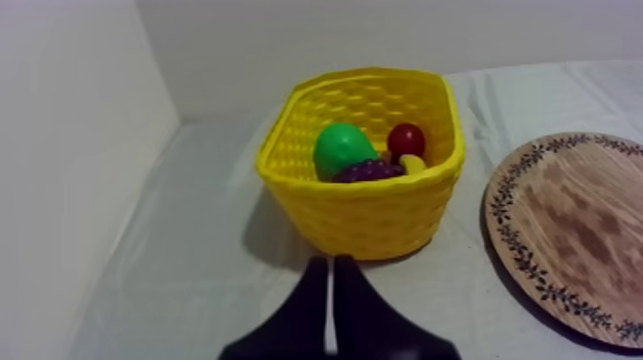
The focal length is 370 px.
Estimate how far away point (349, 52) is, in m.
0.639
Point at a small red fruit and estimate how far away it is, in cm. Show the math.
Pixel: (407, 139)
Endpoints: (388, 146), (424, 137)
Apparent size = sqrt((424 - 388)**2 + (146 - 137)**2) = 37 px
Physical size ~ 4.7 cm
Depth = focal length * physical size / apparent size = 370 * 4.7 / 37 = 47.0 cm
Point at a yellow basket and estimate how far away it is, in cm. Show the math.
Pixel: (373, 219)
Endpoints: (255, 163), (462, 163)
Apparent size = 462 - 255 = 207 px
Physical size ~ 18.4 cm
Depth = focal length * physical size / apparent size = 370 * 18.4 / 207 = 32.9 cm
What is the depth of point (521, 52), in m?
0.613
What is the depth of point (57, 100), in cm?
37.7
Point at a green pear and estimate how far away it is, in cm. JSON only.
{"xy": [342, 148], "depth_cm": 39.5}
